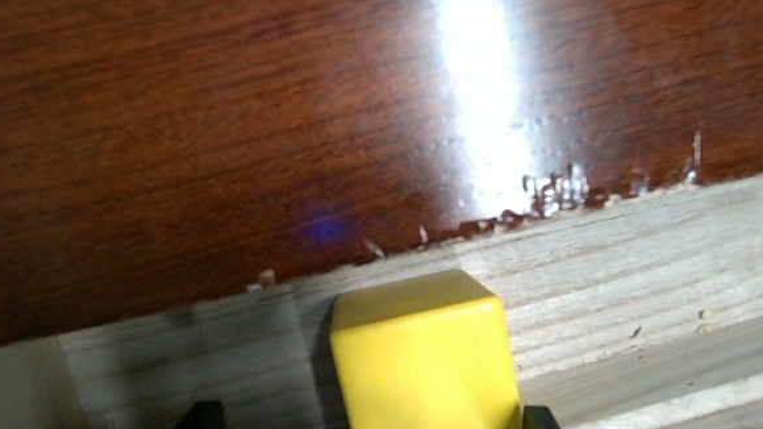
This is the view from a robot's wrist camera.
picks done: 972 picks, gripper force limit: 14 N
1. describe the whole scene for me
A glossy reddish-brown wood surface fills the top of the view, with a bright light reflection and a rough, chipped lower edge. Below it is a paler bare wood surface with a yellow block on it and a few small crumbs to the right. Dark tips, likely the gripper's, show at the bottom edge on both sides of the block.
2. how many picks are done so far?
972 picks
3. how much sideways and how much vertical for the gripper to target the block at column 421, row 383
No need to be exact. Answer in a sentence.
Aiming the tool tip at the block at column 421, row 383 without moving forward requires 1cm to the right and 2cm up.
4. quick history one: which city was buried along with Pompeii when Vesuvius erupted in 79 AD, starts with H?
Herculaneum
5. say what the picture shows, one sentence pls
A close-up of a yellow block on a pale wood surface, next to a glossy dark reddish-brown wood panel with a chipped edge.
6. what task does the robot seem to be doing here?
Probably picking up or placing a block
